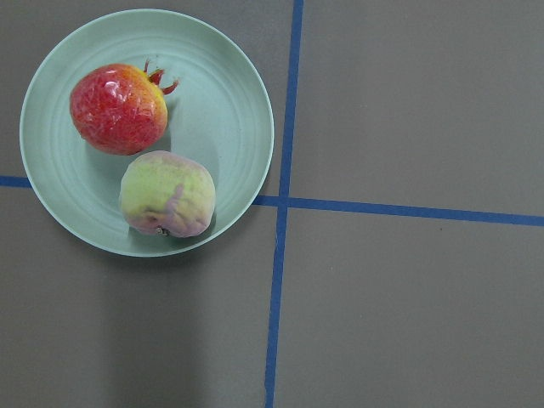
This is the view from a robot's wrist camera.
- Depth estimate for point (158,184), please.
- Its depth is about 306 mm.
- For my depth test, please say which of point (375,189) and point (127,150) is the farther object.
- point (375,189)
- Is the camera more than 900 mm away from point (123,170)?
- No.
- What's the z-distance of point (141,359) from the camera?
- 372 mm from the camera.
- What's the as-the-crow-flies distance from point (141,359) to point (127,150)?
- I get 197 mm.
- How far into the scene is point (57,312), counting from the camera?
- Around 369 mm.
